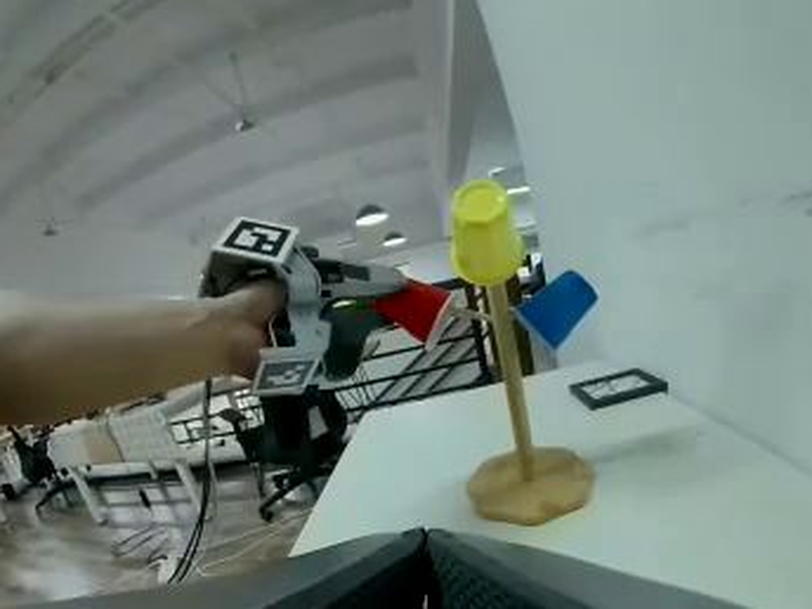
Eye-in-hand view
Query: Quick one: is the yellow cup located at <487, 244> under 0.02 meters wide?
1) No
2) Yes
Result: 1) No
